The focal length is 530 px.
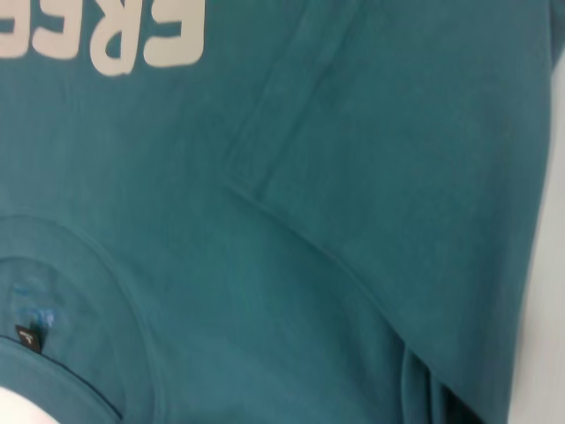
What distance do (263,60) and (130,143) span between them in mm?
82

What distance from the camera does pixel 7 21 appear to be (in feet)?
0.978

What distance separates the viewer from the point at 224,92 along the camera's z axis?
0.250m

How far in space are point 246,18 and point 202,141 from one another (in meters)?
0.059

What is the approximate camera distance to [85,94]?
10.93 inches

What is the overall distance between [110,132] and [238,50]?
0.268 ft

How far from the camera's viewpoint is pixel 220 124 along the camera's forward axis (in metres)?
0.253

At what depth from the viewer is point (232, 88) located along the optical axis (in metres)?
0.248

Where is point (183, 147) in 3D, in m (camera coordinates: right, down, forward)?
(-0.051, -0.033, 0.261)

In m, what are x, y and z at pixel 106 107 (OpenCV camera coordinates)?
(-0.092, -0.055, 0.274)

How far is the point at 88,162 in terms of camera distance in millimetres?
282

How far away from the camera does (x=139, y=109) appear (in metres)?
0.266

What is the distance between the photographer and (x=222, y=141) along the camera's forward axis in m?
0.253

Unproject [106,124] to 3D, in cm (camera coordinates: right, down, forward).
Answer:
(-9.3, -4.6, 27.5)

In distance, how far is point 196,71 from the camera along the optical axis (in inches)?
9.92
